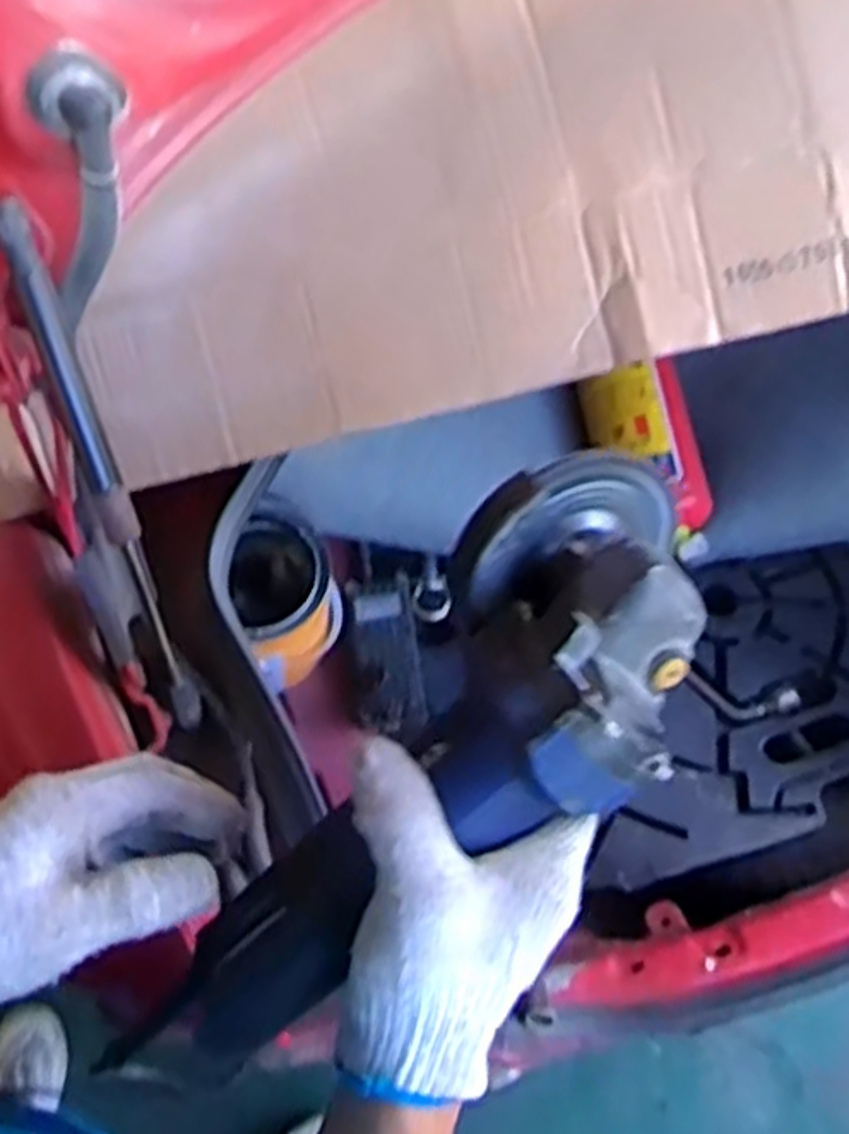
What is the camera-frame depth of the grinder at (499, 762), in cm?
41.7
